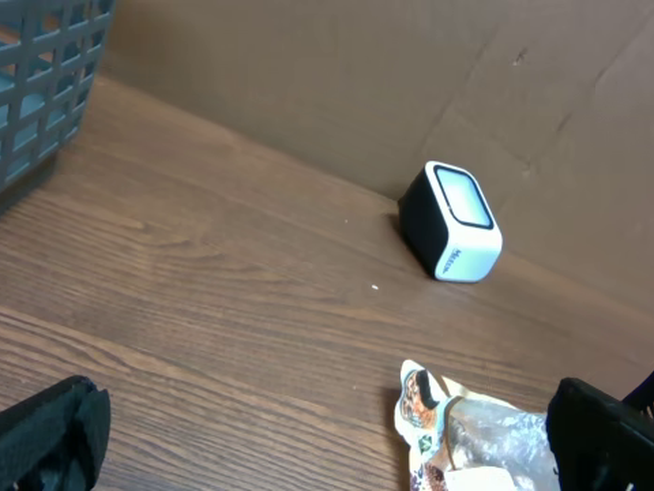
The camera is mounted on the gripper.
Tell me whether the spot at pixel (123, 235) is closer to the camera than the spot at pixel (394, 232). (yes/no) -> yes
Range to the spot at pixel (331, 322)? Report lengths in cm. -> 36.7 cm or so.
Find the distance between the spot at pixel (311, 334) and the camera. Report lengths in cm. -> About 34.4 cm.
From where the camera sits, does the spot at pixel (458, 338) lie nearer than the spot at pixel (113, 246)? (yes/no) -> no
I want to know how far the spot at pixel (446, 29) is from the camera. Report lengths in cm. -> I'd say 50.7 cm.
